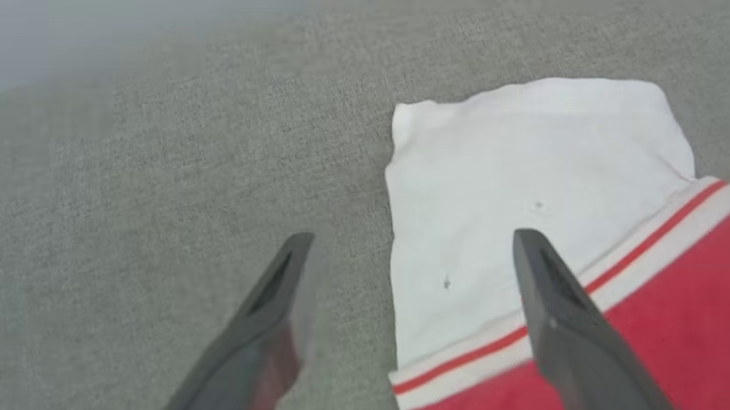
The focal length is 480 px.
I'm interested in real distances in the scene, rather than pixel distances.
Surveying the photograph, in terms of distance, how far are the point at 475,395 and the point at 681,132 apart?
161mm

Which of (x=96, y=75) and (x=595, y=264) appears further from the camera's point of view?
(x=96, y=75)

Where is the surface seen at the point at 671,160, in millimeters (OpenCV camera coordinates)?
(148, -21, 217)

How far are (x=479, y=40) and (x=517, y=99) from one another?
4.5 centimetres

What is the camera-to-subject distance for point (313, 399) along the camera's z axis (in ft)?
0.72

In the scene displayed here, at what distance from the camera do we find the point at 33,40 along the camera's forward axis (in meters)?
0.39

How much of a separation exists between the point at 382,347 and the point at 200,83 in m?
0.17

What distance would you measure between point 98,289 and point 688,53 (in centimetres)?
32.2

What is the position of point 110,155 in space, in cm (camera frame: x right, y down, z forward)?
(-13.0, -2.6, 26.3)

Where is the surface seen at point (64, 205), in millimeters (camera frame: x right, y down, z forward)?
(-150, 0, 260)

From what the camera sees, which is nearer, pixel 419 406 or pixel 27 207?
pixel 419 406

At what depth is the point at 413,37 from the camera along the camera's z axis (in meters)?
0.26

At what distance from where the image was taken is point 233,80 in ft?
0.87

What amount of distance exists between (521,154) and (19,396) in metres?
0.25

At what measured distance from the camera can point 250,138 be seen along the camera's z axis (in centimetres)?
25.4

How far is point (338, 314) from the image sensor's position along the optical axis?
226 mm

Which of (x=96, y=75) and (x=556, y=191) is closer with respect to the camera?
(x=556, y=191)

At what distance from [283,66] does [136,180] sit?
0.310 ft

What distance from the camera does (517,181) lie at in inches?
8.52

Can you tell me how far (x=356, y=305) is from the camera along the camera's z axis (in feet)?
0.74

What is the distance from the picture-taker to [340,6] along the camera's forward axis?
0.893 ft
